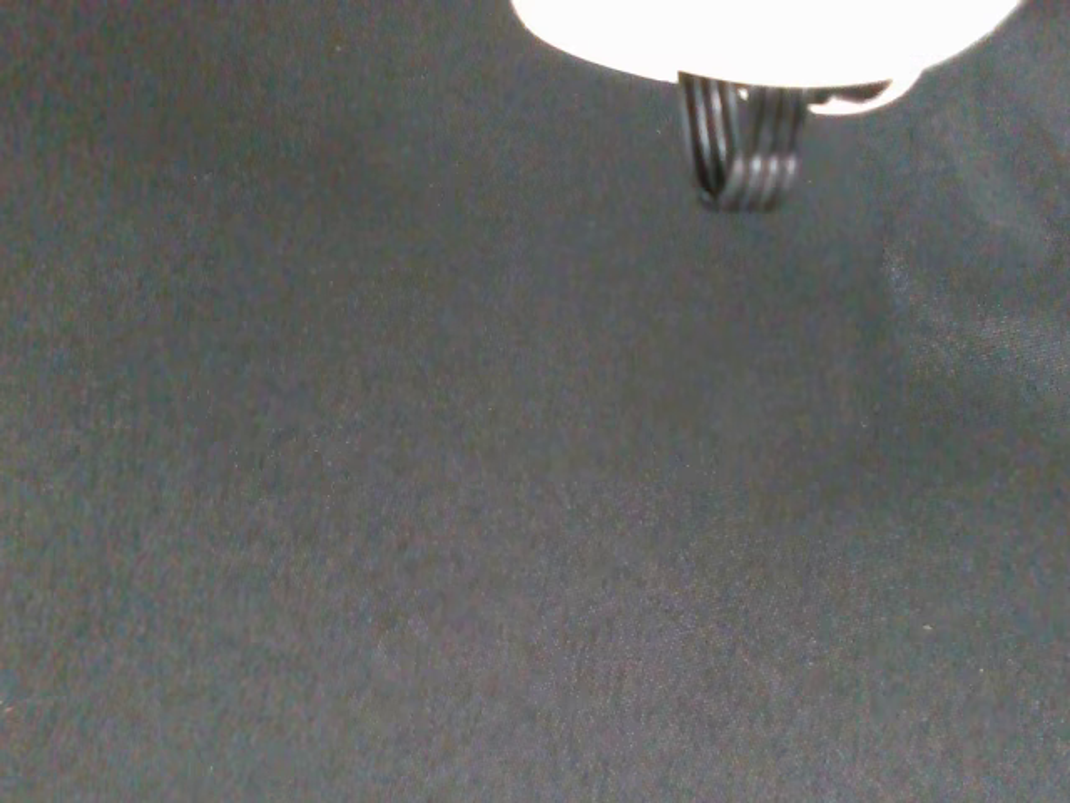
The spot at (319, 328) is 0.0 cm above the table.
